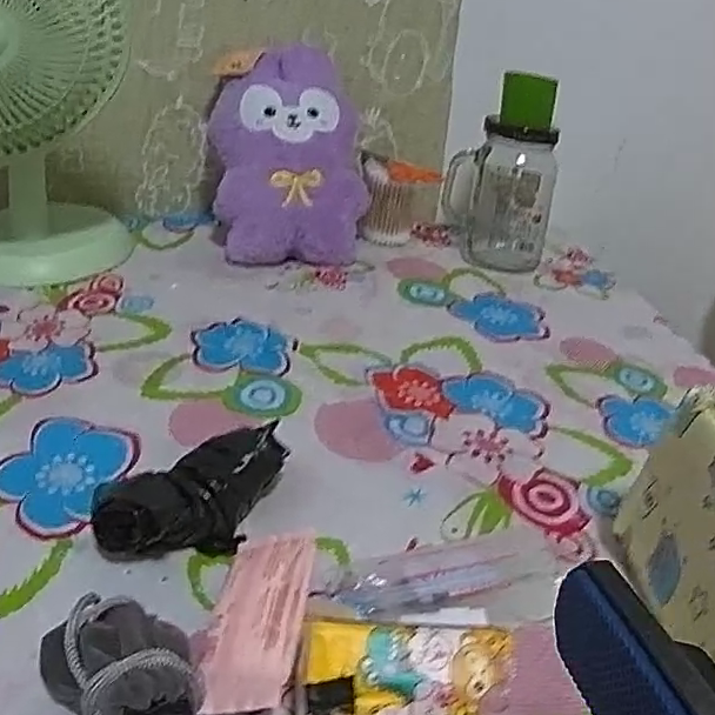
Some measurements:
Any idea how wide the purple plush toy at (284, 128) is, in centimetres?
Roughly 12.4 cm.

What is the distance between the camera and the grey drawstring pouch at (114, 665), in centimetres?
It's about 22.6 cm away.

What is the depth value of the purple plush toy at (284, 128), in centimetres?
Approximately 62.8 cm.

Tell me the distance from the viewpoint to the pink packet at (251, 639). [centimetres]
It's about 26.4 cm away.

